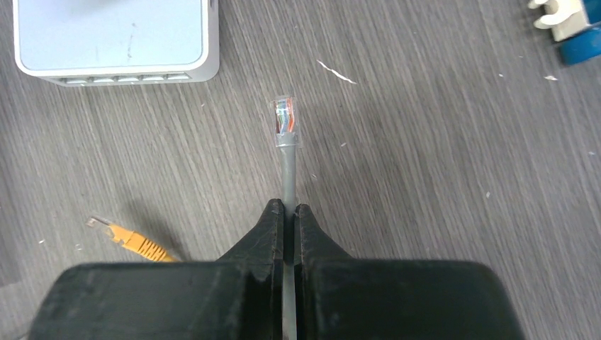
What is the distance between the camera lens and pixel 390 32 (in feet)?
0.580

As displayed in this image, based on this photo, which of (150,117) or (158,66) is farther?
(150,117)

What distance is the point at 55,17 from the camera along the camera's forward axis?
0.159 meters

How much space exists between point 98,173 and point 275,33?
13.4 centimetres

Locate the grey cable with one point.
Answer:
(287,166)

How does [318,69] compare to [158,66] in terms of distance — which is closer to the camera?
[158,66]

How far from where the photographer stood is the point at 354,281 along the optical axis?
33 mm

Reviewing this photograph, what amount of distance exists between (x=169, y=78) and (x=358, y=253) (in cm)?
14.8

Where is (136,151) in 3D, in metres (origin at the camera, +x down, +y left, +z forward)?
(-0.013, 0.096, 0.182)

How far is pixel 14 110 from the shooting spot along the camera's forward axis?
0.601ft

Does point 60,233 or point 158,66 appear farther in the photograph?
point 60,233

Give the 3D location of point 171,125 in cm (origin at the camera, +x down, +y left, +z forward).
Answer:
(-2.9, 7.4, 18.1)

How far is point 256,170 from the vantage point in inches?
7.08

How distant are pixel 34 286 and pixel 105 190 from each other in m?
0.073

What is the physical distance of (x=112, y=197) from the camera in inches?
7.18

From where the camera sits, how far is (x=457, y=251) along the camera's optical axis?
0.177m

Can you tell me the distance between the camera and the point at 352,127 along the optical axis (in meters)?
0.178

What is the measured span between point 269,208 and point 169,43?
103 mm

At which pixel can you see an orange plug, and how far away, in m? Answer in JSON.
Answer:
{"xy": [130, 243], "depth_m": 0.161}
